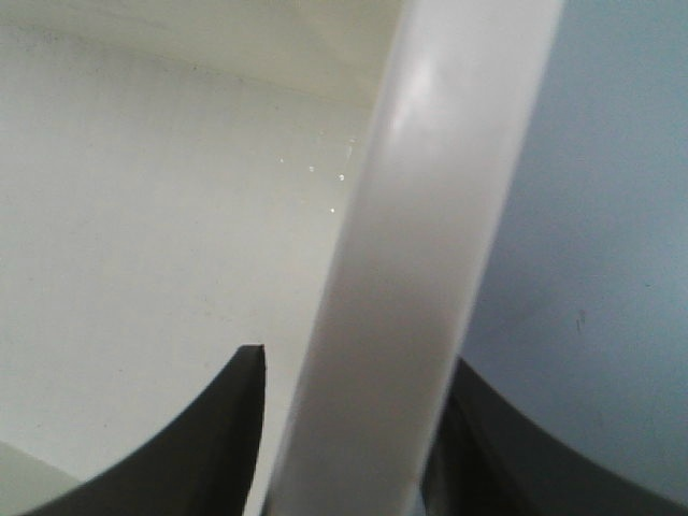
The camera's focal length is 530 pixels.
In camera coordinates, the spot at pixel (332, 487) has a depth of 6.8 cm.
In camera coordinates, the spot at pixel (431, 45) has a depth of 6.8 cm.
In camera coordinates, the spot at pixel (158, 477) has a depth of 7.1 cm.
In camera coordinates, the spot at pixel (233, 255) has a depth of 28.9 cm.
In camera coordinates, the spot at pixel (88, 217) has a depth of 31.3 cm.
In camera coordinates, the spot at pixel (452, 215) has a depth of 7.3 cm.
